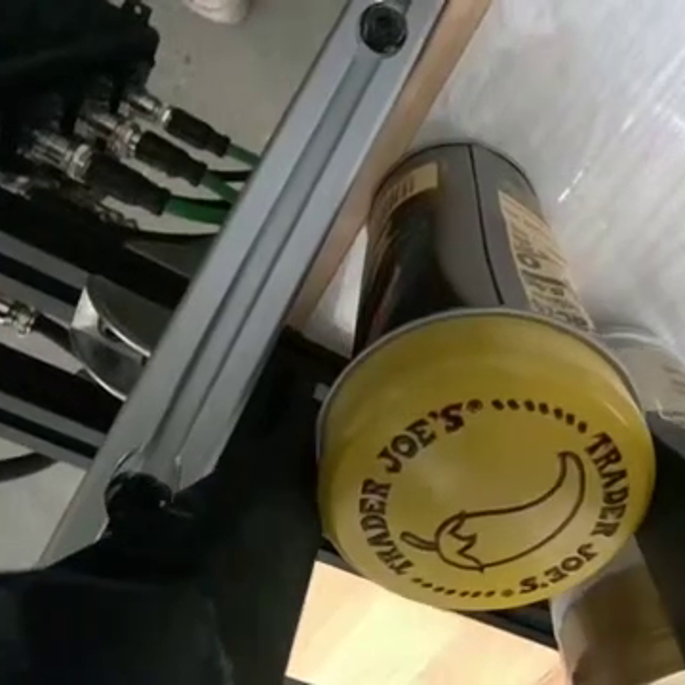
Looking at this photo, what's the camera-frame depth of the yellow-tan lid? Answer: Approx. 85mm.
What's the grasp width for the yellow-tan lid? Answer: Approx. 47mm.
